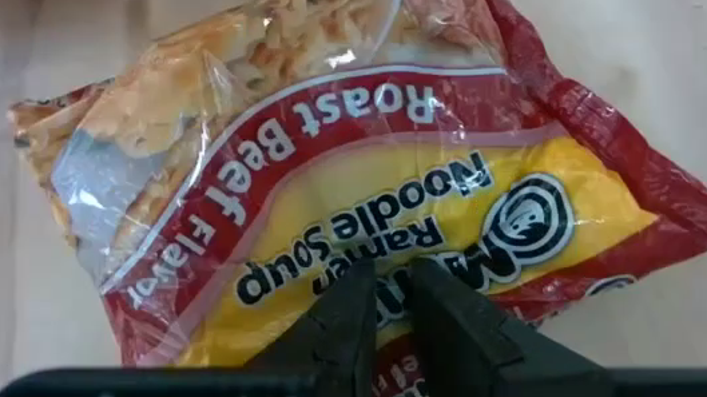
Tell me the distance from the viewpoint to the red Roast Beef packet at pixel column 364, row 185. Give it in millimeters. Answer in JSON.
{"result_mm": 94}

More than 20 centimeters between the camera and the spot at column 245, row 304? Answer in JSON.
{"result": false}

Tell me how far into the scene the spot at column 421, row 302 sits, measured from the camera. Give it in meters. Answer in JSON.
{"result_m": 0.090}

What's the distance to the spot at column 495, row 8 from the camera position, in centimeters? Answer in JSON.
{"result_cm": 11.0}

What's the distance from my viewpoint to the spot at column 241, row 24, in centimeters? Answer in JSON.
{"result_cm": 9.9}

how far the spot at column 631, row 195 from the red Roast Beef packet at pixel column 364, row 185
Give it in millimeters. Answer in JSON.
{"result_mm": 60}

